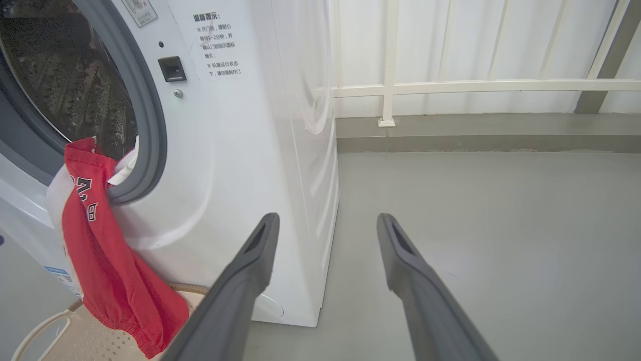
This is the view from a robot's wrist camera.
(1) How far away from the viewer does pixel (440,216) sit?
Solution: 68.1 centimetres
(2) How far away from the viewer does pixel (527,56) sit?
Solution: 89.4 centimetres
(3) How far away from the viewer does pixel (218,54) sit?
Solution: 20.0 centimetres
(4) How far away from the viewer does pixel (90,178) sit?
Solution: 32.6 centimetres
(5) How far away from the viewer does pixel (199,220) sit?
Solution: 31.6 centimetres
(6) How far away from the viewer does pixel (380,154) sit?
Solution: 100.4 centimetres
